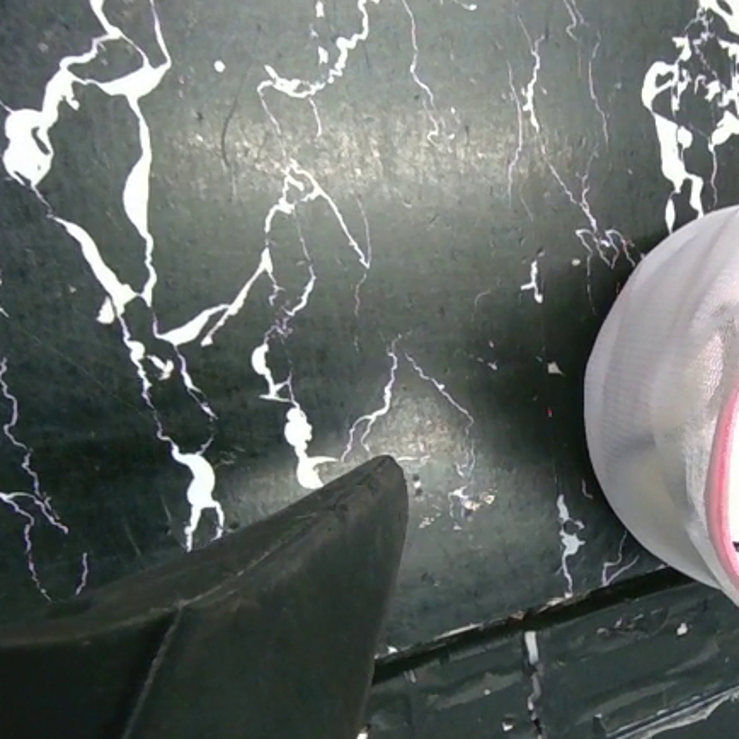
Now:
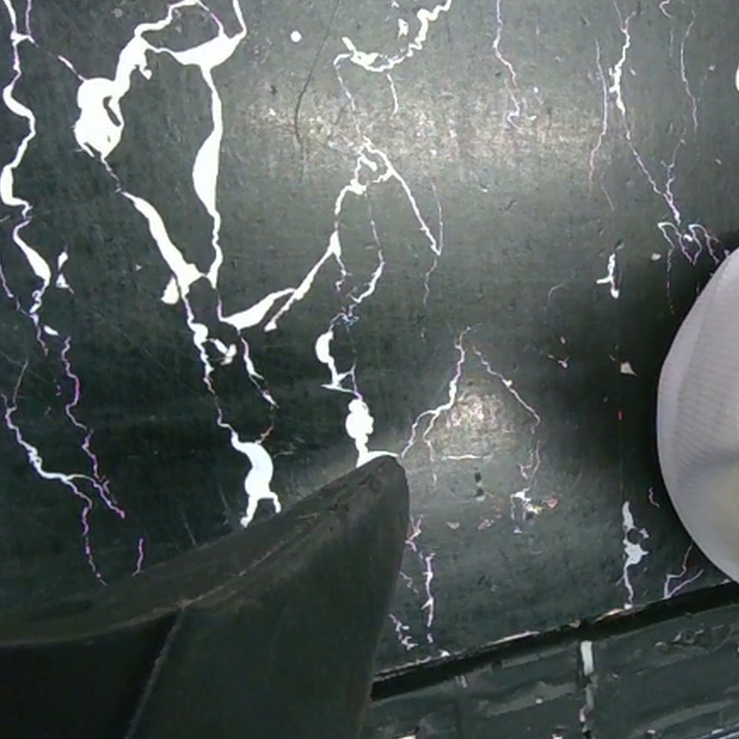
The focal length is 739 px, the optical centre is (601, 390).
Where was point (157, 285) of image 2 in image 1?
[92, 305]
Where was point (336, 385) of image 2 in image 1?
[273, 395]
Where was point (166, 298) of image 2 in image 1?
[101, 318]
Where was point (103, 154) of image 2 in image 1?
[33, 181]
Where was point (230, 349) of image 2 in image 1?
[167, 365]
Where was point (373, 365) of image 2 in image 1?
[309, 374]
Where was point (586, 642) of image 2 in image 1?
[530, 632]
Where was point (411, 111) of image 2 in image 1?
[334, 133]
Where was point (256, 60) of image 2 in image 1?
[181, 89]
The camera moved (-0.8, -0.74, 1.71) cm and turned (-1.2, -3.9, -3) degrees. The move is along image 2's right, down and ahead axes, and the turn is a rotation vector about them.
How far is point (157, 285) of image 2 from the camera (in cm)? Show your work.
Match in image 1: (92, 305)
Lens distortion: small
Corrected for the turn = (92, 305) rotated by (1.2, 3.9, 3) degrees = (167, 269)
Disparity in y = 269 - 285 = -16 px
Pixels from centre = 269 - 390 = -121 px
Depth = (focal length * move down - pixels from centre * move ahead) / disparity = (739 * (-0.74) - (-121) * 1.71) / (-16) = (-546.86 - (-206.91)) / (-16) = -339.95 / (-16) = 21.2 cm
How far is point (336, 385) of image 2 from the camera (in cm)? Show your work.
Match in image 1: (273, 395)
Lens distortion: small
Corrected for the turn = (273, 395) rotated by (1.2, 3.9, 3) degrees = (332, 364)
Disparity in y = 364 - 385 = -21 px
Pixels from centre = 364 - 390 = -26 px
Depth = (focal length * move down - pixels from centre * move ahead) / disparity = (739 * (-0.74) - (-26) * 1.71) / (-21) = (-546.86 - (-44.46)) / (-21) = -502.4 / (-21) = 23.9 cm
